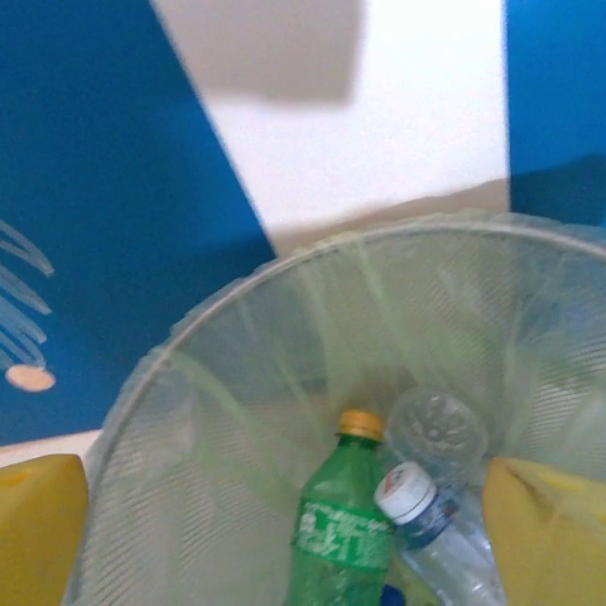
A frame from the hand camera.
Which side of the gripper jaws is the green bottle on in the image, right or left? Right
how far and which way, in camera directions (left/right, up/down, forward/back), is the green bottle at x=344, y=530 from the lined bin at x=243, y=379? 5.8 centimeters right, 9.1 centimeters down, 1.1 centimeters forward
